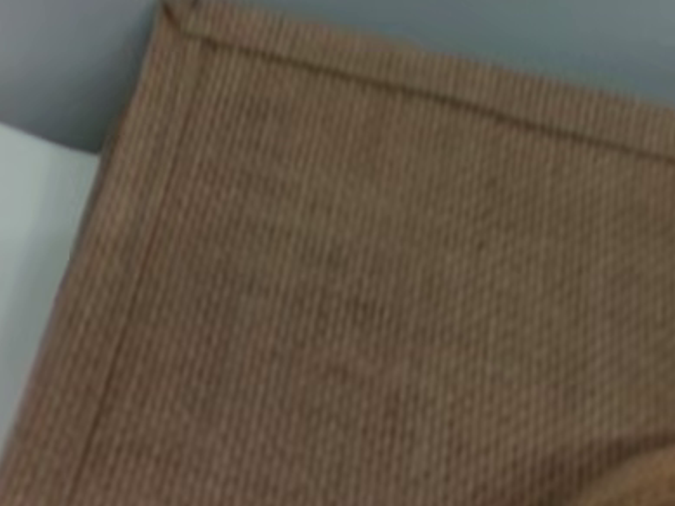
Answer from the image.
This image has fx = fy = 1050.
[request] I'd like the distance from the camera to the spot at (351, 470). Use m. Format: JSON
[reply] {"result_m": 0.363}
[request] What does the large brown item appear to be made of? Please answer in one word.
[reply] Fabric
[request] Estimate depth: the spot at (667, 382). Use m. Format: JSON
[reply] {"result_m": 0.396}
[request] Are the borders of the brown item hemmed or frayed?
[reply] Hemmed
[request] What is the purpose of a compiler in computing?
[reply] A compiler translates source code written in a programming language into another form, such as machine code, that a computer can execute.
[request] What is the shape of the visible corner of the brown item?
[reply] The visible corner is angular, formed by two nearly straight edges.
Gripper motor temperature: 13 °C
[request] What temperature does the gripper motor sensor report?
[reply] The gripper motor temperature is reported as 13 °C.
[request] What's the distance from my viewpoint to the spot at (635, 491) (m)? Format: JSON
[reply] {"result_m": 0.362}
